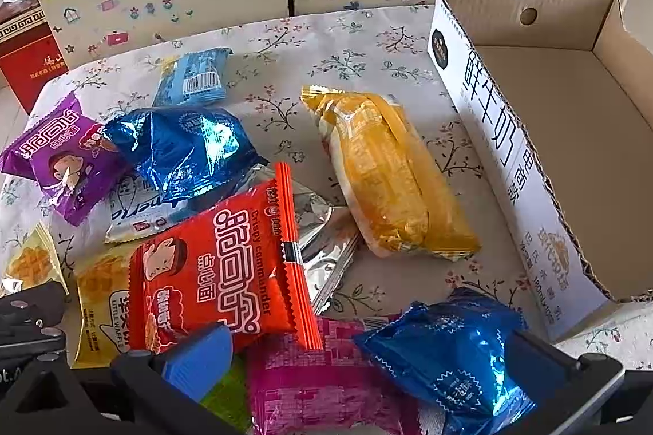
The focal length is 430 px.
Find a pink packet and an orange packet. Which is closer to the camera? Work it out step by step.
Pink packet: pixel (319, 389), depth ≈ 18.6 cm
Orange packet: pixel (393, 177), depth ≈ 23.3 cm
Compare the depths: 18.6 < 23.3
Answer: pink packet
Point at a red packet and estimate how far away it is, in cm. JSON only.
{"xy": [221, 269], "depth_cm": 19.0}
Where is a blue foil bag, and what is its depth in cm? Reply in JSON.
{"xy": [450, 360], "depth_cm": 16.9}
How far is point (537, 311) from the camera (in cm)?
24.3
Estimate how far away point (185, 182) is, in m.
0.225
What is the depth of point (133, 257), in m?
0.221
